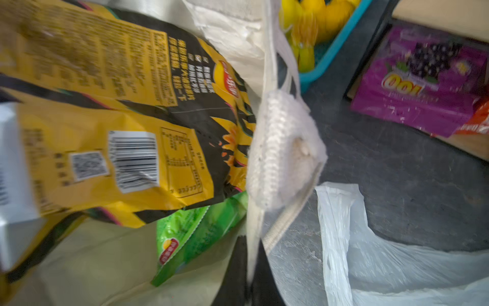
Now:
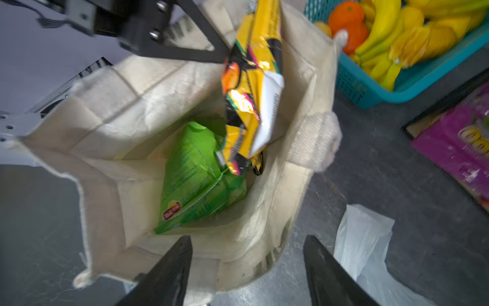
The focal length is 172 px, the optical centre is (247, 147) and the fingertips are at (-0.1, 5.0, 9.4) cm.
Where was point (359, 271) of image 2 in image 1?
[346, 246]
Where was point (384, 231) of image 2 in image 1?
[353, 198]
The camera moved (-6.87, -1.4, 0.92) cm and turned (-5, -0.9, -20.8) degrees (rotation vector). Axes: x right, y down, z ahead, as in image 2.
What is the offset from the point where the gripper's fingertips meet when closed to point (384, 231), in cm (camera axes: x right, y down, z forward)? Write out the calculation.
Match in image 1: (353, 198)
Lens distortion: small
Without the rotation = (353, 198) rotated by (5, 0.9, 20.8) degrees = (331, 216)
Disparity in x = 331 − 384 = -53 px
Pixels from centre = 331 − 247 = 84 px
Depth = (focal length × move right − pixels from centre × move ahead) ÷ disparity = (172 × (-6.87) − 84 × 0.92) ÷ (-53) = (-1181.64 − 77.28) ÷ (-53) = -1258.92 ÷ (-53) = 23.8 cm
Right of the camera ≈ 19.0 cm
Down from the camera ≈ 11.0 cm
From the fingertips = (right, down, depth) − fingertips = (19.0, 11.0, 23.8) − (-0.1, 5.0, 9.4) = (19.1, 6.0, 14.4) cm
Between the fingers? no
